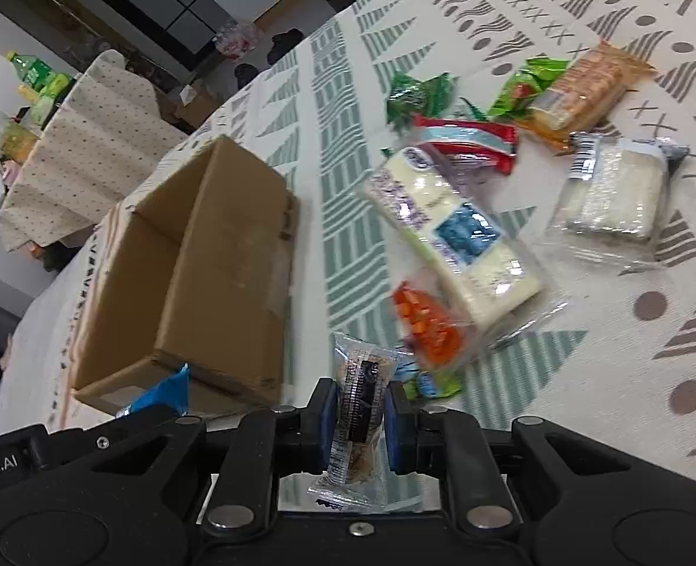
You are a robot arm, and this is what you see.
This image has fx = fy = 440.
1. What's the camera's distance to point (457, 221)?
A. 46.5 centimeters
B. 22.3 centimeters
B.
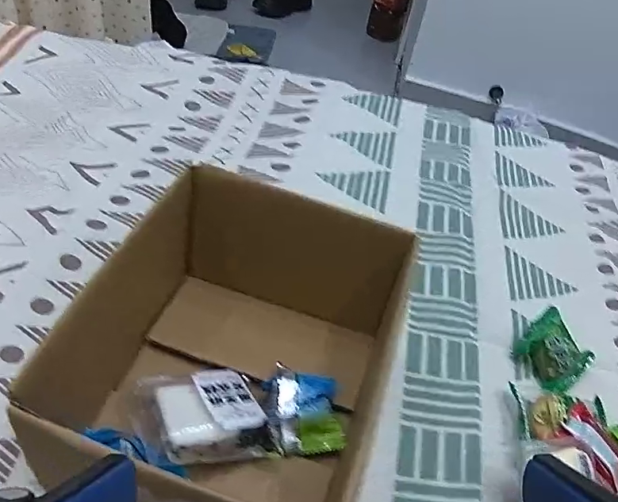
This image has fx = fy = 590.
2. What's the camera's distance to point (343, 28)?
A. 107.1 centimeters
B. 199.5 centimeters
B.
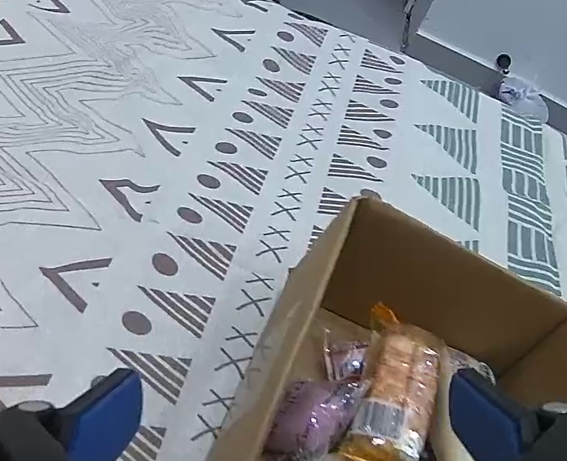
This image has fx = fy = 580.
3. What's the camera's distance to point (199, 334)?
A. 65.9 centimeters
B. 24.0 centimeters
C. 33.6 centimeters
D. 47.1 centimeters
C.
